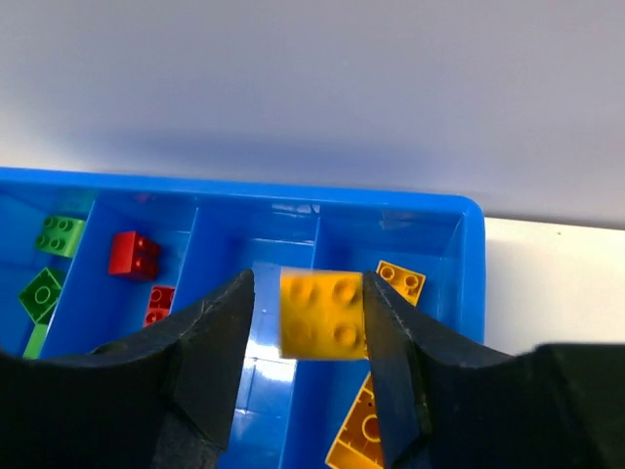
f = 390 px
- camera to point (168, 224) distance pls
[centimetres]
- around 29.9 centimetres
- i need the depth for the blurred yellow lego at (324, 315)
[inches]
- around 5.5 inches
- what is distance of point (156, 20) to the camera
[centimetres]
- around 16.8 centimetres
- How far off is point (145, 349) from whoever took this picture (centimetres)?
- around 7.5 centimetres
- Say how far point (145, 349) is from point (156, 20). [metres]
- around 0.154 metres
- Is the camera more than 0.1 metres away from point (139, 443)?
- no
